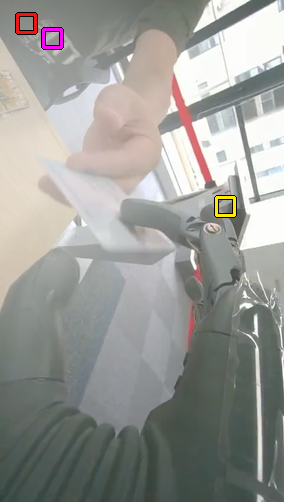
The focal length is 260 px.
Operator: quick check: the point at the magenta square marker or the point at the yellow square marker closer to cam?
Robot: The point at the magenta square marker.
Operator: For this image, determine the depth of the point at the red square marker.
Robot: Approximately 0.605 m.
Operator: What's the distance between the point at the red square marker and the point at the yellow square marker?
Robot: Approximately 0.826 m.
